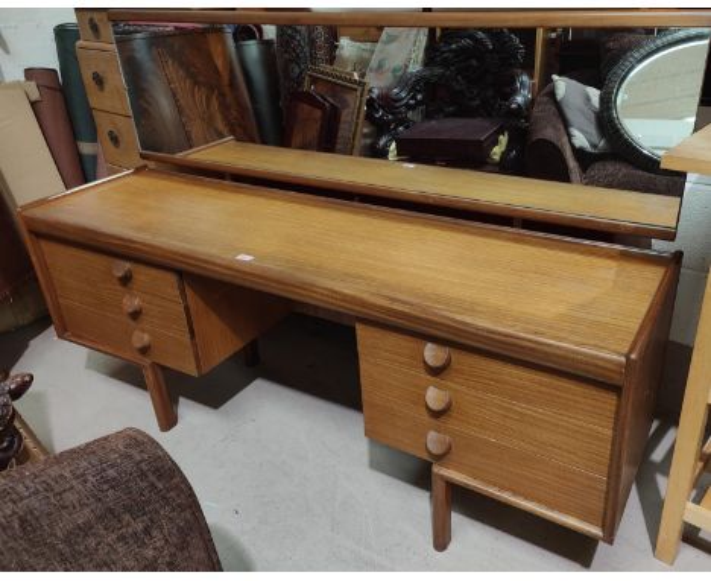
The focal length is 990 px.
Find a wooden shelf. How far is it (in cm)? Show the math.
Location: (442, 189)
Opposite edges: (142, 152), (675, 221)
Apparent size = sqrt((675 - 142)^2 + (221 - 152)^2) = 537 px
True size ≈ 133.7 cm
Distance = focal length * true size / apparent size = 990 * 133.7 / 537 = 246.5 cm
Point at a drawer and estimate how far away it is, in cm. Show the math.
Location: (496, 376)
Opposite edges: (359, 339), (614, 409)
Apparent size = sqrt((614 - 359)^2 + (409 - 339)^2) = 264 px
True size ≈ 52.6 cm
Distance = focal length * true size / apparent size = 990 * 52.6 / 264 = 197.2 cm
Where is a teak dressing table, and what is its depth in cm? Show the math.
Location: (418, 306)
Opposite edges: (22, 219), (650, 402)
Apparent size = sqrt((650 - 22)^2 + (402 - 219)^2) = 654 px
True size ≈ 140.9 cm
Distance = focal length * true size / apparent size = 990 * 140.9 / 654 = 213.3 cm
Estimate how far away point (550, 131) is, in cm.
242.1
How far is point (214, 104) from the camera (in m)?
3.049
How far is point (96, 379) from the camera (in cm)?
308.8
